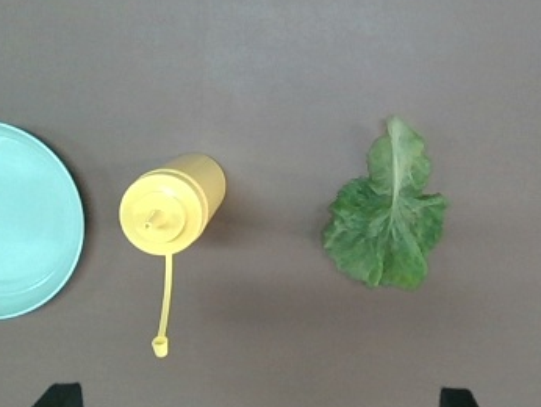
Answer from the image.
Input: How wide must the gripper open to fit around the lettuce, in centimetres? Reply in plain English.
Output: The real-world width of the lettuce is close to 10.8 cm.
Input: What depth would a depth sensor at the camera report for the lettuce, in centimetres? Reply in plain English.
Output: Measured from the camera, the lettuce is 59.2 cm away.
